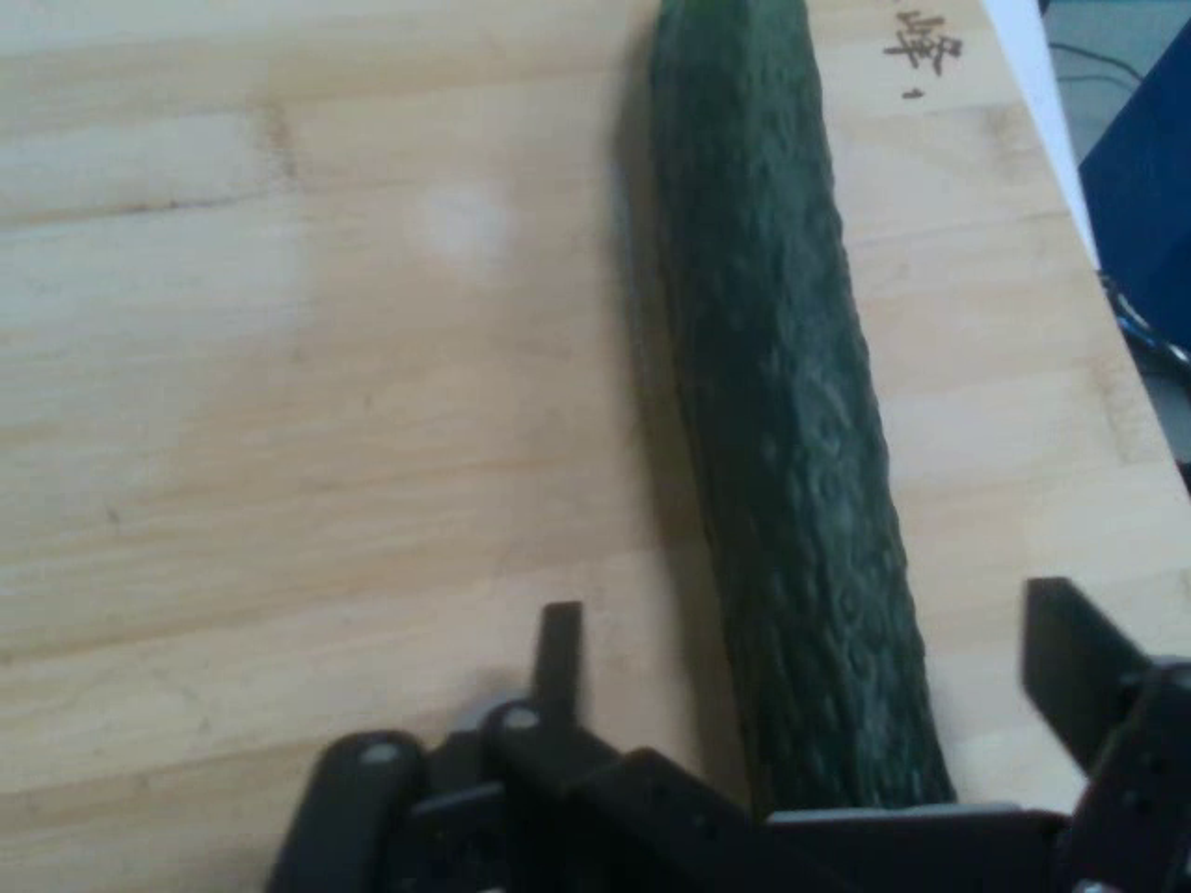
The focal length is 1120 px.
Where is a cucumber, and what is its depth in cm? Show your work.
Pixel: (771, 354)
Edge pixels: (686, 423), (870, 389)
Apparent span = sqrt((870 - 686)^2 + (423 - 389)^2) = 187 px
True span ≈ 3.5 cm
Distance from the camera = focal length * true span / apparent span = 1120 * 3.5 / 187 = 21.0 cm
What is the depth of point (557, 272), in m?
0.25
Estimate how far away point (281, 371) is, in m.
0.23
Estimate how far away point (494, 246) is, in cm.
24.9
